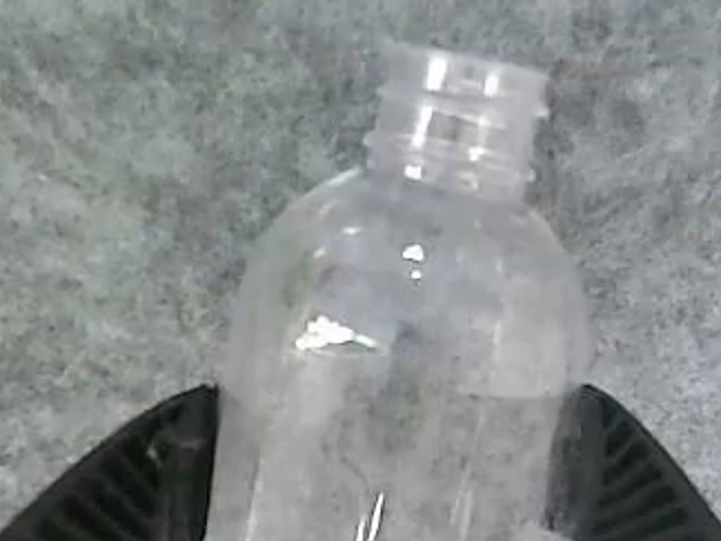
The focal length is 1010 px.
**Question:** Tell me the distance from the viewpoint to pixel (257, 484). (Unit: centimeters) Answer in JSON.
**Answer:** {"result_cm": 13.4}

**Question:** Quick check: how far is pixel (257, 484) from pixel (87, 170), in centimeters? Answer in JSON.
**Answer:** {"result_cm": 4.7}

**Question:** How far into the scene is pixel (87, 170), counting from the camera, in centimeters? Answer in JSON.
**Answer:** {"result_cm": 13.1}

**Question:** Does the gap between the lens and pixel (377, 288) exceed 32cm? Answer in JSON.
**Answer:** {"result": false}

